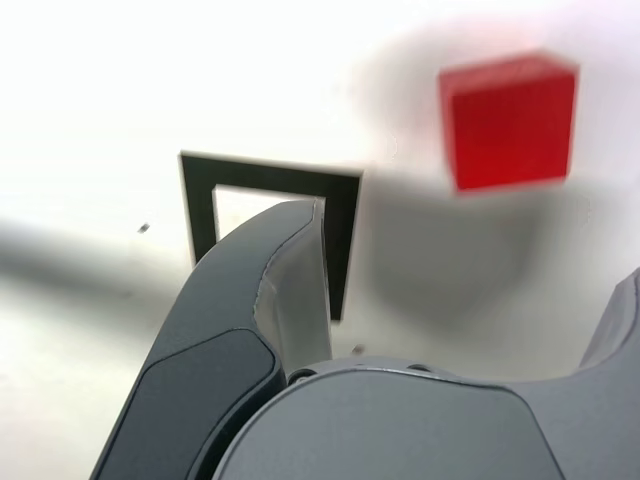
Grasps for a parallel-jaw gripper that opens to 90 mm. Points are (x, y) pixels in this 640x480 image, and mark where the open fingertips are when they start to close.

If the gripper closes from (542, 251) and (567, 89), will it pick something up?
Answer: No

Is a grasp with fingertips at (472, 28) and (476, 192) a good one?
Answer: Yes

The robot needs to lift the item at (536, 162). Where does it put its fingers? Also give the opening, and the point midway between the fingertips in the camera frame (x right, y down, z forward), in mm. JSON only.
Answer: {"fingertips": [[415, 127], [577, 102]], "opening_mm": 64, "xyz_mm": [74, -52, 163]}

